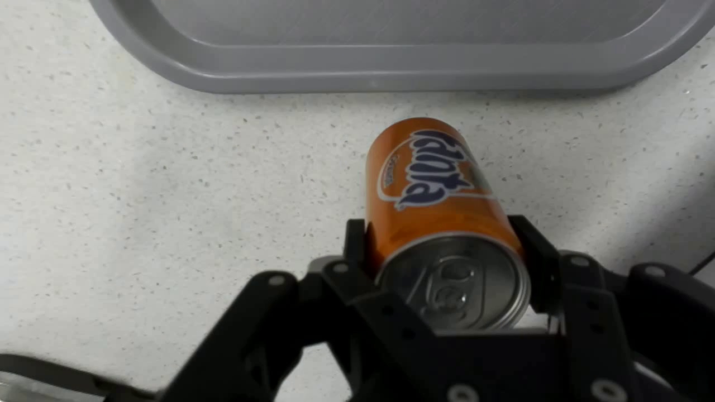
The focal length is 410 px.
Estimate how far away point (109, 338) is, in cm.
33.9
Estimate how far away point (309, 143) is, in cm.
24.8
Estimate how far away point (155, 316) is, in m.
0.326
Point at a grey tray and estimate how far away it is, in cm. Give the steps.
Pixel: (232, 46)
Opposite edges: (124, 46), (691, 46)
Apparent span = 691 − 124 = 567 px
Real span ≈ 28.0 cm
Depth = focal length × real span ÷ apparent span = 410 × 28.0 ÷ 567 = 20.2 cm
